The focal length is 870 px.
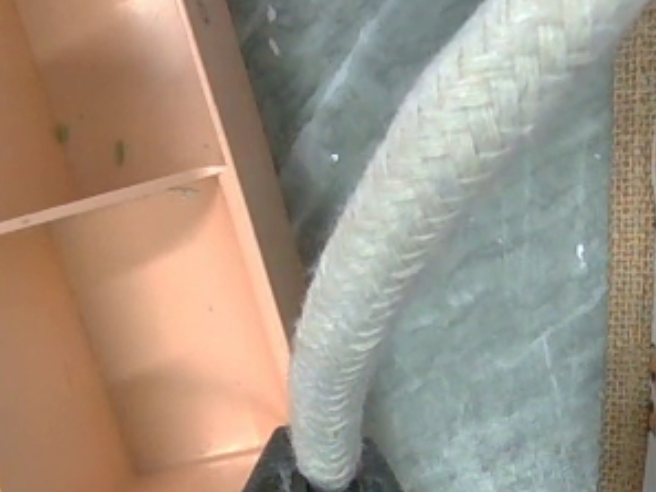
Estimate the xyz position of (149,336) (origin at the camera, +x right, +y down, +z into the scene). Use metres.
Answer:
(-0.051, 0.026, 0.246)

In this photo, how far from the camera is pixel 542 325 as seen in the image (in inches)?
9.93

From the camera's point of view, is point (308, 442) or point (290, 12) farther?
point (290, 12)

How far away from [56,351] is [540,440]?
5.63 inches

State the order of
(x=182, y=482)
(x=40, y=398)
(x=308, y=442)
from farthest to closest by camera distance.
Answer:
(x=182, y=482)
(x=40, y=398)
(x=308, y=442)

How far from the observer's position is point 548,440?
25.7 cm

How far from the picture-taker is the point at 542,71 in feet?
0.22

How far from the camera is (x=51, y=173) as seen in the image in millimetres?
255

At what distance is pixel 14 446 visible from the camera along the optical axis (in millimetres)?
199

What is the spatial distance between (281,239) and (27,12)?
0.10m

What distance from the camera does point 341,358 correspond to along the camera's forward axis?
0.297 feet

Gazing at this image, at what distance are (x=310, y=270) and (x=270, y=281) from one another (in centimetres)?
3.9

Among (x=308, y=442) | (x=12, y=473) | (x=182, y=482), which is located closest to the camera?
(x=308, y=442)

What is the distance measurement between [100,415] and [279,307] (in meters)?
0.06

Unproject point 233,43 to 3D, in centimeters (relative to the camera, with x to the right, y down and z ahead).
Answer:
(-2.6, -5.6, 24.9)

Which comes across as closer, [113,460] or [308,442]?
[308,442]

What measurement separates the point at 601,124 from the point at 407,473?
0.12 meters

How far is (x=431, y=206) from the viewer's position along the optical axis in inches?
2.89

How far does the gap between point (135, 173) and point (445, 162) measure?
0.668ft

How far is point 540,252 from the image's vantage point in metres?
0.25

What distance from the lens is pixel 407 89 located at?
249 mm

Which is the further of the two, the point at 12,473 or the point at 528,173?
the point at 528,173

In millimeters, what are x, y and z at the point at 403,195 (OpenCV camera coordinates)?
(6, -4, 74)
